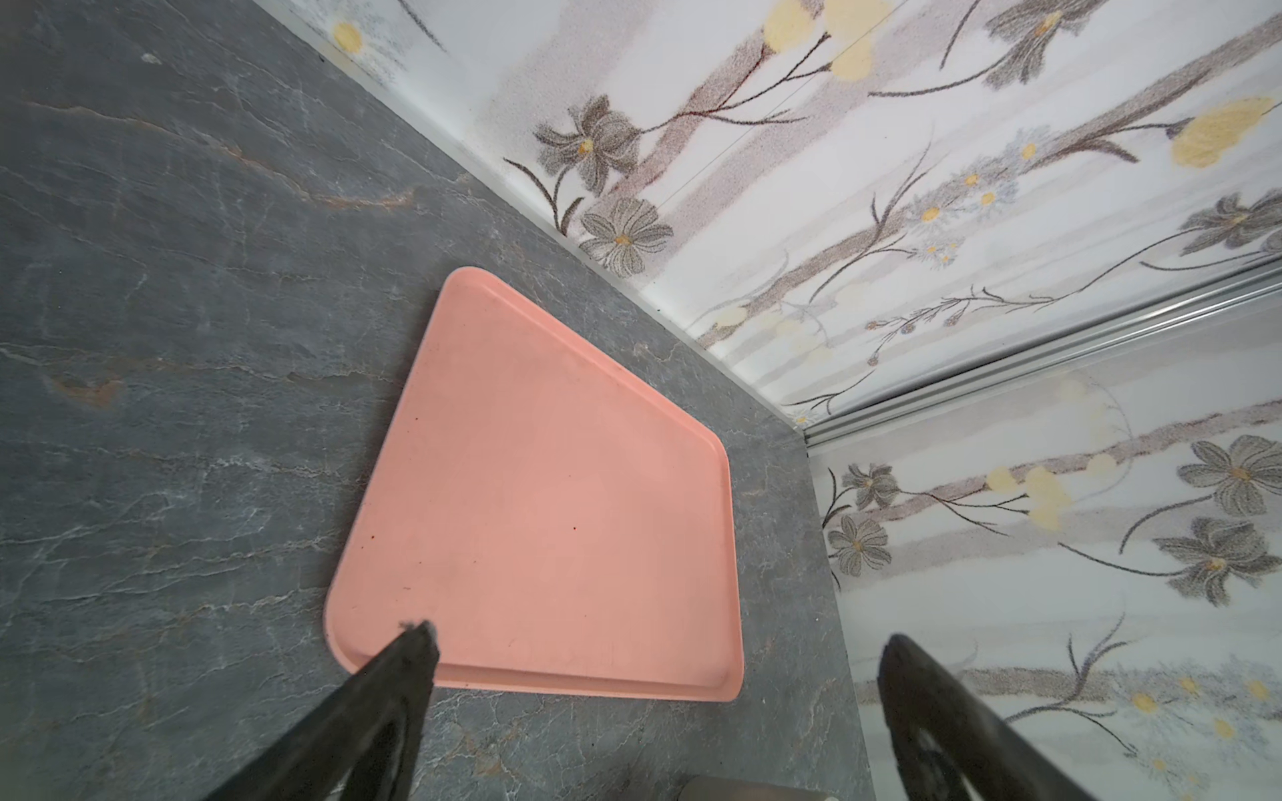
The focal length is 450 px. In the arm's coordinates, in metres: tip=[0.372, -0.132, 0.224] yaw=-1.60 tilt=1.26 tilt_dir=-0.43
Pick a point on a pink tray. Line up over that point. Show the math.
Pink tray: pixel (542, 485)
Spot straight below the gripper: (294, 697)
Error right in the image ≈ 0.112 m
Error up in the image ≈ 0.132 m
Image right, in the arm's axes = (cos(yaw), sin(yaw)) = (cos(-1.60), sin(-1.60)) = (-0.029, -1.000)
Image up, in the arm's axes = (-sin(yaw), cos(yaw)) = (1.000, -0.029)
Move = error right × image right + error up × image up = 0.112 × (-0.029, -1.000) + 0.132 × (1.000, -0.029) = (0.129, -0.116) m
New position = tip + move = (0.372, -0.132) + (0.129, -0.116) = (0.501, -0.248) m
Distance to move = √(0.129² + (-0.116)²) = 0.173 m
Already lined up (within 0.02 m)? 0.173 ≥ 0.02, so no
